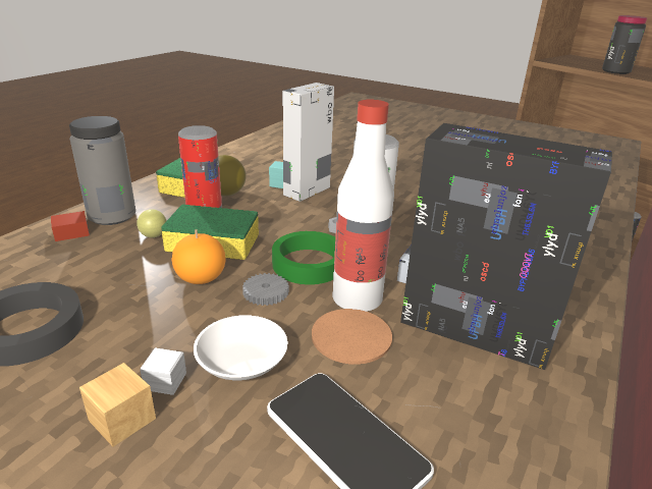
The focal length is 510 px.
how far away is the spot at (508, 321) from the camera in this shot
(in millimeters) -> I'd estimate 509 mm.
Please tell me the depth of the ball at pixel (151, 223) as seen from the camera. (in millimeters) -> The camera is 694 mm from the ball at pixel (151, 223).
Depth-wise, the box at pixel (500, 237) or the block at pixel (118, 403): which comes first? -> the block
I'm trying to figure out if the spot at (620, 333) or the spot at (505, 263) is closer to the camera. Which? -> Closer: the spot at (505, 263)
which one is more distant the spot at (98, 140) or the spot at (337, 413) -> Probably the spot at (98, 140).
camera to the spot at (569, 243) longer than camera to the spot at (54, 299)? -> nope
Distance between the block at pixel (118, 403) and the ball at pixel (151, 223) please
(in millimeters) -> About 335 mm, straight-line.
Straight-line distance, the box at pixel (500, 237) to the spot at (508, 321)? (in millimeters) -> My estimate is 92 mm.
